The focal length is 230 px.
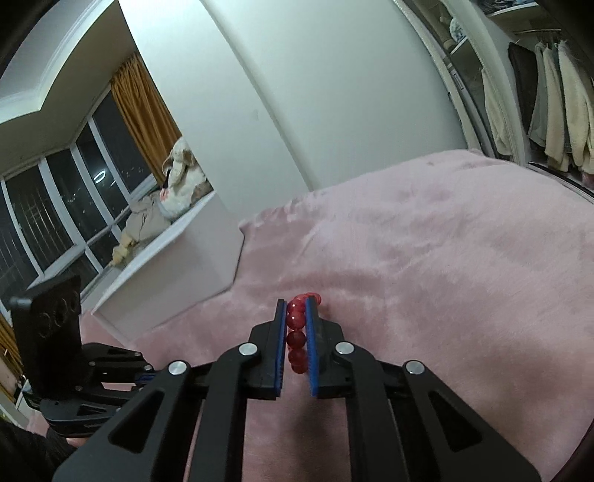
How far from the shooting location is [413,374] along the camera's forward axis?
61mm

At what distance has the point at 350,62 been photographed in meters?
0.73

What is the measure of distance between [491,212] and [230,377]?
0.712ft

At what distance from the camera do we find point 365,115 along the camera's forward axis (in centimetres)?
86.0

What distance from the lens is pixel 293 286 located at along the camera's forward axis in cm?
21.7

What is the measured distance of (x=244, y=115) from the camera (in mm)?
797

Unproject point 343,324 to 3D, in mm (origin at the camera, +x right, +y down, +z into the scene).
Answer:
(33, 56, 154)

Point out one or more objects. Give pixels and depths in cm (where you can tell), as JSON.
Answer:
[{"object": "pink blanket", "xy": [446, 267], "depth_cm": 13.9}, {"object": "red bead bracelet", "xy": [295, 330]}, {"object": "plush toy", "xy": [178, 182], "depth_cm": 123.9}]

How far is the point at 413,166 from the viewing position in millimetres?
311

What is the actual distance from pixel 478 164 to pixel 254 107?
83.4 centimetres

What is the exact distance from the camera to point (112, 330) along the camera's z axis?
30.1 centimetres

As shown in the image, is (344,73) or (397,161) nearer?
(344,73)

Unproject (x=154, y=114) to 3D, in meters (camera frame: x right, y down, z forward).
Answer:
(-1.231, -1.146, 1.435)

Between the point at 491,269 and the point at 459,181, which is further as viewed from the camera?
the point at 459,181

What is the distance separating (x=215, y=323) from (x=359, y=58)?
109.5 centimetres

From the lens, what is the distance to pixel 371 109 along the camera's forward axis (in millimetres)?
843

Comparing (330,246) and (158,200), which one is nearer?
(330,246)

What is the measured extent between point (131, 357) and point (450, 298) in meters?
0.26
